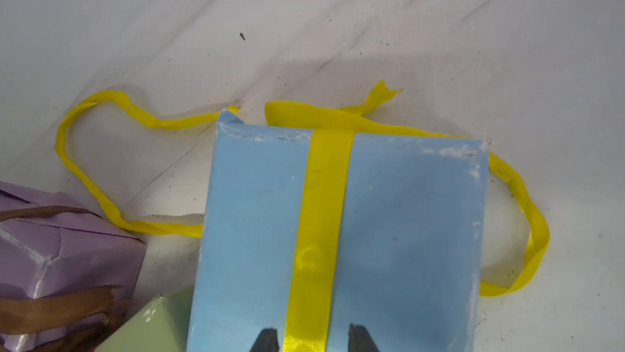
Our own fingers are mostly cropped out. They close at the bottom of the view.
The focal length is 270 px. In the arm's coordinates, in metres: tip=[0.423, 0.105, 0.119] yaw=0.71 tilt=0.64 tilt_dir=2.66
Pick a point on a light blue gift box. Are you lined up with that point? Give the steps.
Light blue gift box: pixel (396, 224)
Where the gripper would land if it went straight down: (325, 321)
Gap right in the image ≈ 0.030 m
Gap up in the image ≈ 0.038 m
Image right, in the arm's axes = (cos(yaw), sin(yaw)) = (cos(0.71), sin(0.71)) = (0.758, 0.652)
Image up, in the arm's axes = (-sin(yaw), cos(yaw)) = (-0.652, 0.758)
Move = gap right × image right + gap up × image up = 0.030 × (0.758, 0.652) + 0.038 × (-0.652, 0.758) = (-0.002, 0.048) m
New position = tip + move = (0.423, 0.105) + (-0.002, 0.048) = (0.421, 0.153) m
Distance to move = √((-0.002)² + 0.048²) = 0.048 m
Lined up (within 0.02 m)? 0.048 ≥ 0.02, so no
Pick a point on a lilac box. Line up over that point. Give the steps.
Lilac box: pixel (54, 245)
Where the gripper would land if it went straight down: (325, 321)
Gap right in the image ≈ -0.185 m
Gap up in the image ≈ 0.024 m
Image right, in the arm's axes = (cos(yaw), sin(yaw)) = (cos(0.71), sin(0.71)) = (0.758, 0.652)
Image up, in the arm's axes = (-sin(yaw), cos(yaw)) = (-0.652, 0.758)
Move = gap right × image right + gap up × image up = -0.185 × (0.758, 0.652) + 0.024 × (-0.652, 0.758) = (-0.156, -0.102) m
New position = tip + move = (0.423, 0.105) + (-0.156, -0.102) = (0.267, 0.003) m
Distance to move = √((-0.156)² + (-0.102)²) = 0.186 m
Lined up before moving (within 0.02 m)? 0.186 ≥ 0.02, so no
